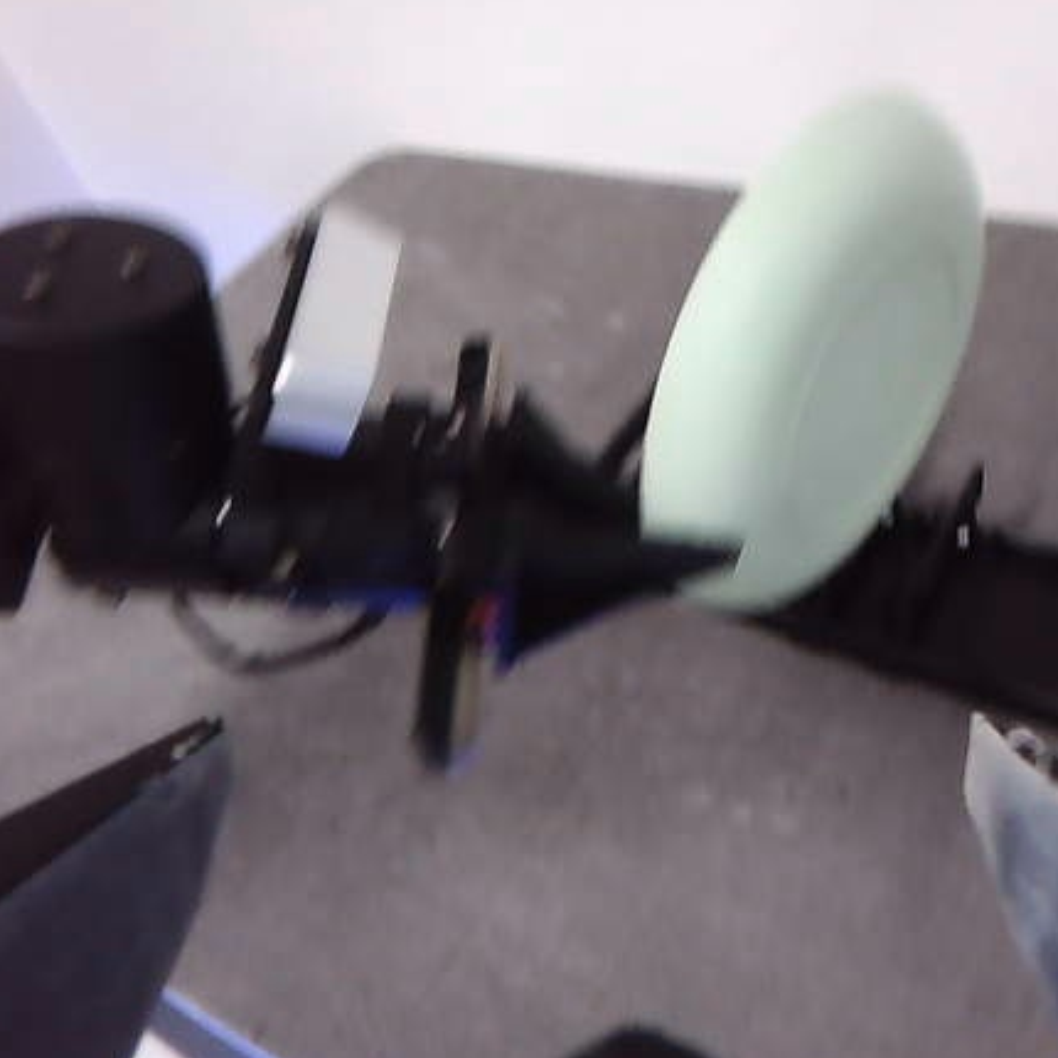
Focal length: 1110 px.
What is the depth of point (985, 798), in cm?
13.1
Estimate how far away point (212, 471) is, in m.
0.332
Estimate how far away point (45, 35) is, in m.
1.336
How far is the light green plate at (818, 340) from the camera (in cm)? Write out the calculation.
Real span ~ 19.8 cm
Edge pixels: (707, 601), (919, 105)
Apparent span = sqrt((919 - 707)**2 + (601 - 105)**2) = 539 px
Distance from the camera = focal length * real span / apparent span = 1110 * 19.8 / 539 = 40.8 cm
